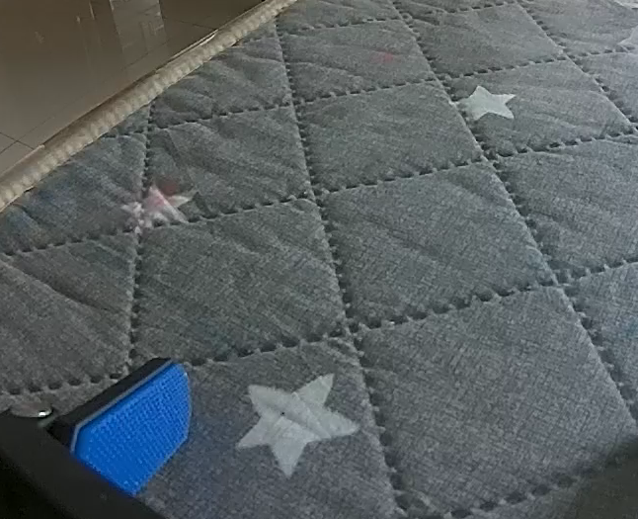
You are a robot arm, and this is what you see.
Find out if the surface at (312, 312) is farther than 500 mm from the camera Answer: no
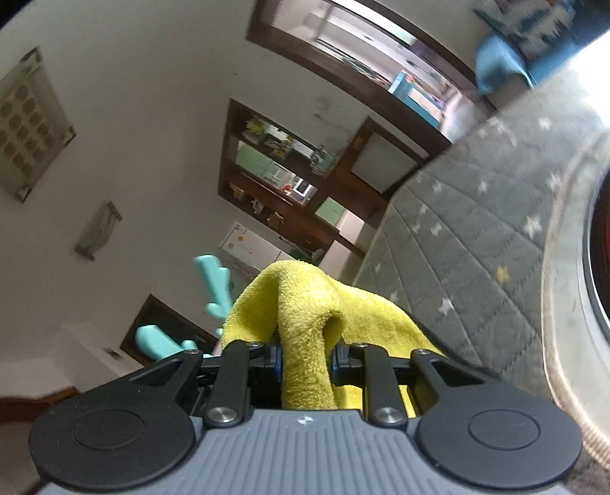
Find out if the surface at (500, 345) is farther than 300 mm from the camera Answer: no
